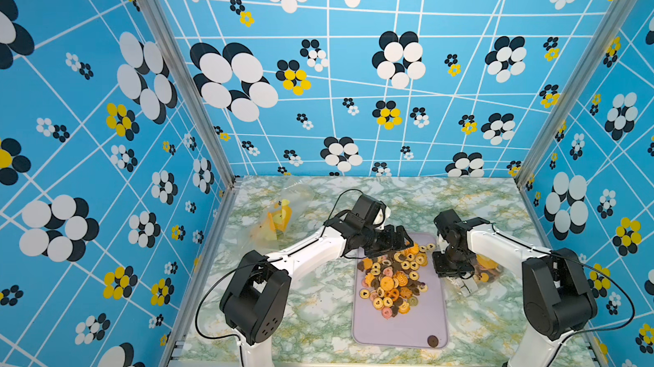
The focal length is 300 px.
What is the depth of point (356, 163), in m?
1.22
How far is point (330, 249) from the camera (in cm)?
59.9
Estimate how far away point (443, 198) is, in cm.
117.1
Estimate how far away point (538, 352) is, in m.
0.56
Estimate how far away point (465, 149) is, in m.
1.16
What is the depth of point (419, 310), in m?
0.89
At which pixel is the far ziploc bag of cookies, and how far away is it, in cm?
(287, 215), 102.6 cm
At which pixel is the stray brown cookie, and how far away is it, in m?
(433, 341), 0.832 m
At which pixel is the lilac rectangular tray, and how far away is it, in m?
(371, 328), 0.854 m
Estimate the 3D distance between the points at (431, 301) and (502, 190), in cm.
57.1
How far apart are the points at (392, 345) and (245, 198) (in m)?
0.75
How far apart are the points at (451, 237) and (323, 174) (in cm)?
64.2
